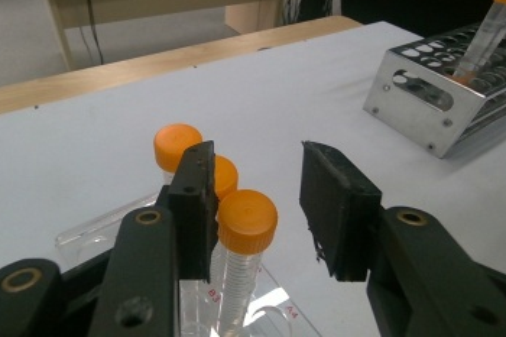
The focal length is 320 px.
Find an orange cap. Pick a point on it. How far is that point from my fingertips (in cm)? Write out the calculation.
Where the fingertips would meet: pixel (254, 168), depth ≈ 11.2 cm
Orange cap: pixel (246, 210), depth ≈ 10.7 cm
Ahead = object depth - fingertip depth = 10.7 - 11.2 = -0.5 cm
Right of the fingertips ≈ -0.3 cm
Down from the fingertips ≈ 1.4 cm
Total distance = sqrt(ahead^2 + right^2 + down^2) = sqrt((-0.5)^2 + (-0.3)^2 + 1.4^2) = 1.5 cm
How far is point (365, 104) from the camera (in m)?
0.367
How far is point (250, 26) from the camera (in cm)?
206.0
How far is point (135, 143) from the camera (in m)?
0.310
